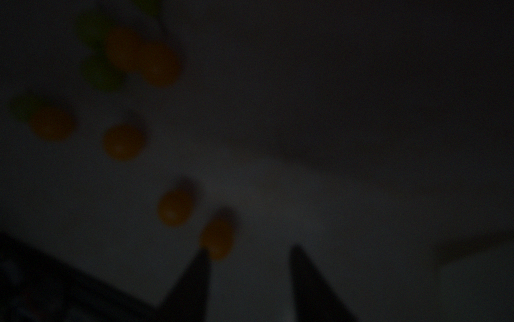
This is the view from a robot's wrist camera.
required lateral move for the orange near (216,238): left
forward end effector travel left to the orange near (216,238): 5.1 centimeters
